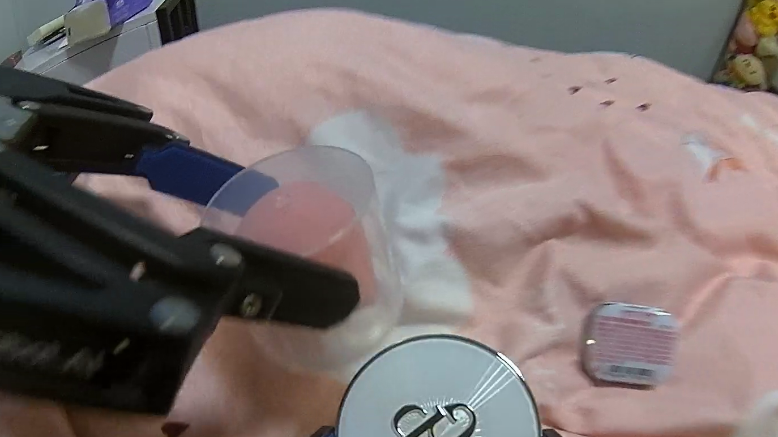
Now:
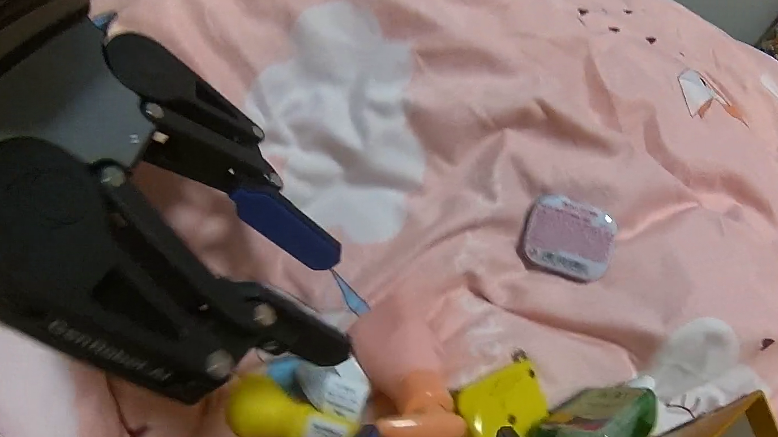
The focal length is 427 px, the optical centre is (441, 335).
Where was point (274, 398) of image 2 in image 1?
out of view
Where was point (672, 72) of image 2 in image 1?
[675, 138]
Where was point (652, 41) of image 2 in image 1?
[644, 108]
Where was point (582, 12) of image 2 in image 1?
[575, 90]
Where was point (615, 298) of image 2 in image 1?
[684, 396]
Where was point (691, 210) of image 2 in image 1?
[729, 282]
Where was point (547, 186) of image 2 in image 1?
[601, 294]
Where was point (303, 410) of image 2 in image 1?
out of view
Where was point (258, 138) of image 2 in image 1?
moved
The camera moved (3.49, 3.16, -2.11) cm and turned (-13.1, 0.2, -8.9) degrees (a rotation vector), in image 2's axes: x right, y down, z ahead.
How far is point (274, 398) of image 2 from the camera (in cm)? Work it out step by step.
In image 1: out of view, so can't triangulate
Depth by eye ≈ 20.9 cm
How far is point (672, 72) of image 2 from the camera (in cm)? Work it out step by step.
In image 1: (675, 138)
Lens distortion: too large to triangulate
Depth by eye ≈ 31.3 cm
